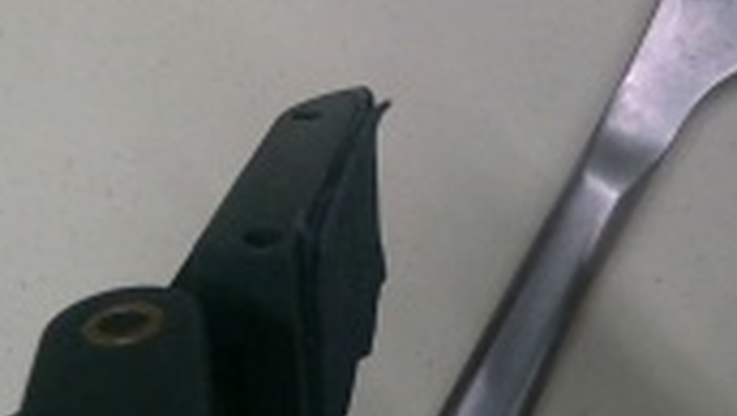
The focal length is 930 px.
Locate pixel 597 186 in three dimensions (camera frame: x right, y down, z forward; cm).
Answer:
(3.5, -0.3, 13.8)

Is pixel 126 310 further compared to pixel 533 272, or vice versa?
pixel 533 272

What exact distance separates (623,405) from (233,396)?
0.241 ft

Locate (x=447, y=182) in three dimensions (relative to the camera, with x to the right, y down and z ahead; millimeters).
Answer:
(13, -4, 144)

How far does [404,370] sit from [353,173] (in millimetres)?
55

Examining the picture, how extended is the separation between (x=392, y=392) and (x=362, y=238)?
0.051 m

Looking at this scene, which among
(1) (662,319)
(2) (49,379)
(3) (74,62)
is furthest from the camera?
(3) (74,62)

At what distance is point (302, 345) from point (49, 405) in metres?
0.019

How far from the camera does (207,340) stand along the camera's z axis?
71 mm

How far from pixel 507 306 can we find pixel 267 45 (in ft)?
0.191

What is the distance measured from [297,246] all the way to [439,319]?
0.067 meters

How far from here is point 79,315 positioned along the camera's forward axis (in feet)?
0.245

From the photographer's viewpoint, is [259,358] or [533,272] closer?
[259,358]

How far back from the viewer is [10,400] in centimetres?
14.7

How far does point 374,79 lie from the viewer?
0.493ft

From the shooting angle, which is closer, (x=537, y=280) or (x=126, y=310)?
(x=126, y=310)

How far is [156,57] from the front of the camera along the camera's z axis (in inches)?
6.18

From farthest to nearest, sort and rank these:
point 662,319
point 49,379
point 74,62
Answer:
1. point 74,62
2. point 662,319
3. point 49,379

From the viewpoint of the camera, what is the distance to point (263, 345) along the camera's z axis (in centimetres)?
7.6

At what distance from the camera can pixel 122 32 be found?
159 mm

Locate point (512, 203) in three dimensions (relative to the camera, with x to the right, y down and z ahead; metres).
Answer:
(0.022, -0.001, 0.142)

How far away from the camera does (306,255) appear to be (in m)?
0.077

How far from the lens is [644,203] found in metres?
0.138
